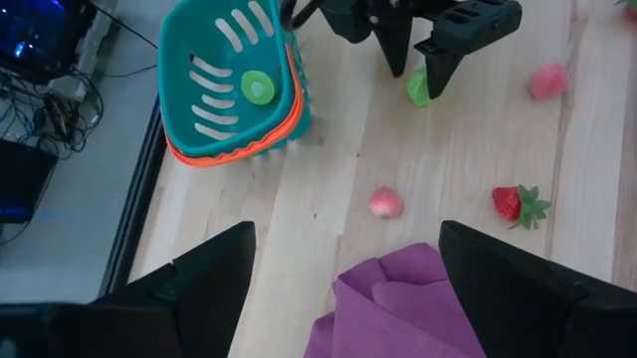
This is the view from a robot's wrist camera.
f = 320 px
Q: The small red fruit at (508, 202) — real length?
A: 3.0cm
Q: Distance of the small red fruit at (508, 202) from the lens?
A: 27.8cm
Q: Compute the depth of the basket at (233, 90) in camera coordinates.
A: 45.1cm
